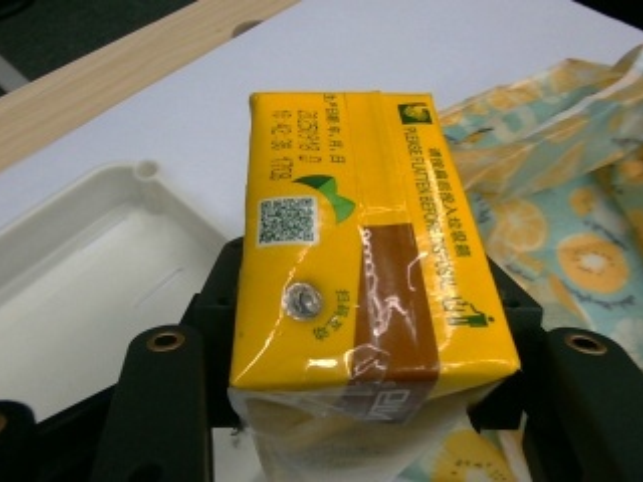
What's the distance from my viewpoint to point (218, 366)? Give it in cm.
7.8cm

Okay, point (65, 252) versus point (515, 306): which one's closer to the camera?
Point (515, 306)

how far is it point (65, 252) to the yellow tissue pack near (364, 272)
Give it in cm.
25.7cm

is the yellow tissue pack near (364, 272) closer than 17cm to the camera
Yes

